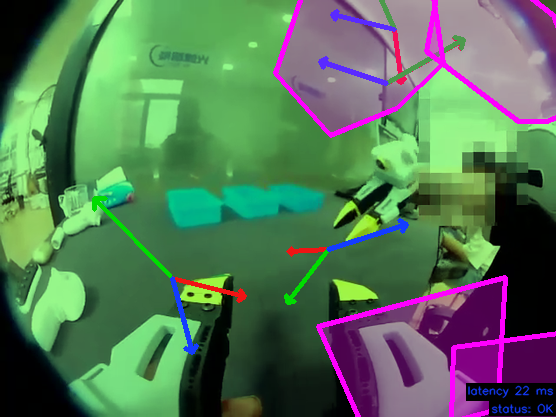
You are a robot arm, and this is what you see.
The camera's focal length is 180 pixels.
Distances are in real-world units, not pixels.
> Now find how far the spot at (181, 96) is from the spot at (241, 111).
10 inches
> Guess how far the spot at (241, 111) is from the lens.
26 inches
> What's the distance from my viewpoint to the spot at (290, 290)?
9 inches
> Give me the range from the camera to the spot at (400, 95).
27 inches
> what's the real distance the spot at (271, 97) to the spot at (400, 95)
26 inches
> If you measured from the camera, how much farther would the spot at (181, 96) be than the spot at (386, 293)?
11 inches
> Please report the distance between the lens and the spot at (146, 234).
12 inches
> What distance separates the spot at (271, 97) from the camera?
28 inches
